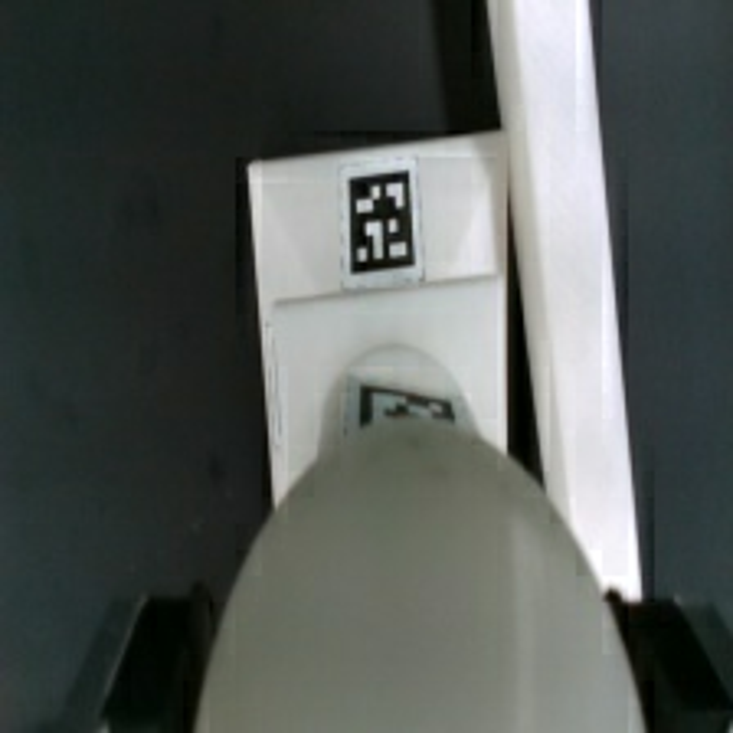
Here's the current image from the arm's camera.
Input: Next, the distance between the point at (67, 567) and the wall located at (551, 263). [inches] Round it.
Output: 7 inches
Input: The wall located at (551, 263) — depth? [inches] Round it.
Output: 6 inches
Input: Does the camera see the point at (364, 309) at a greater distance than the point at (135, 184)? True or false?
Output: false
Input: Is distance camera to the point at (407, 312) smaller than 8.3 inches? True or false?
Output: true
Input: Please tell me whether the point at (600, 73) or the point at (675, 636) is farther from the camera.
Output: the point at (600, 73)
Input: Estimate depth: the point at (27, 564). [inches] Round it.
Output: 8 inches
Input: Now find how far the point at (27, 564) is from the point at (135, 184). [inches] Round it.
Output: 4 inches
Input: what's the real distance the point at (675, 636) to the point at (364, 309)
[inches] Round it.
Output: 3 inches
